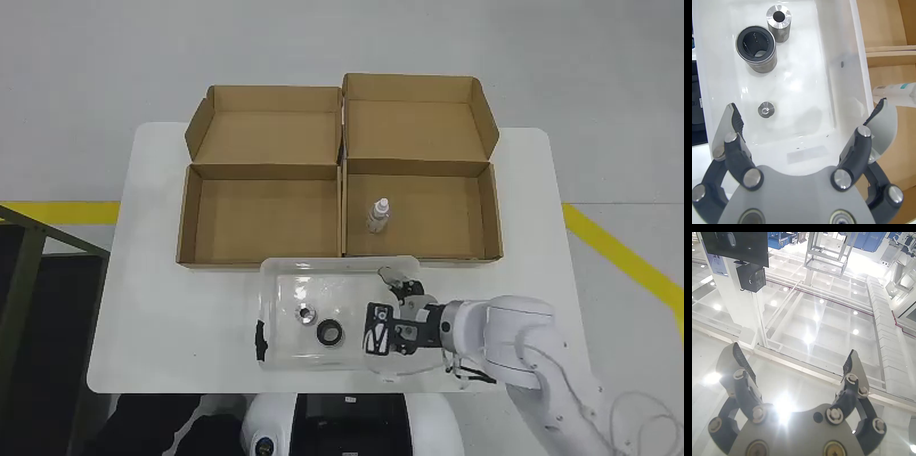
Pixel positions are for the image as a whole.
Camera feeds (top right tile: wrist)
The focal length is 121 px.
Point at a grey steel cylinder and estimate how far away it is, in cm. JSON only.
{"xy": [778, 24], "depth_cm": 18.1}
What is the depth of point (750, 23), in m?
0.223
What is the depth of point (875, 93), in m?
0.245
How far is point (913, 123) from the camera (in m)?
0.271
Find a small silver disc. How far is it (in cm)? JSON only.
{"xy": [766, 109], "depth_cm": 18.7}
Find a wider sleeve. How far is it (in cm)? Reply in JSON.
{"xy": [756, 51], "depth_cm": 21.3}
